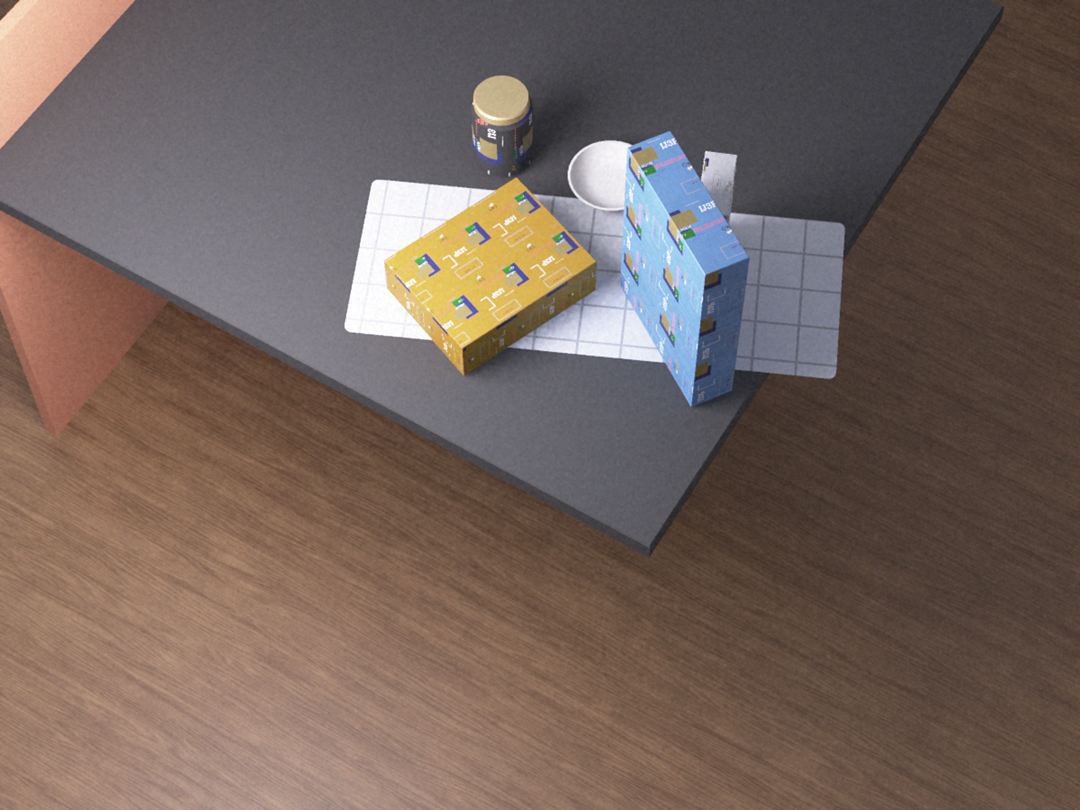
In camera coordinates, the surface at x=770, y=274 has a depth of 2.88 m.
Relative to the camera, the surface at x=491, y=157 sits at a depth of 2.93 m.
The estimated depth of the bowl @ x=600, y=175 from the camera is 2.96 m.
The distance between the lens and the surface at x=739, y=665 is 3.31 m.
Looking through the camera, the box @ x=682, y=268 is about 2.60 m away.
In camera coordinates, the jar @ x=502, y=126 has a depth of 2.87 m.
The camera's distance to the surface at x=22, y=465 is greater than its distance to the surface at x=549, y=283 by 0.69 m.
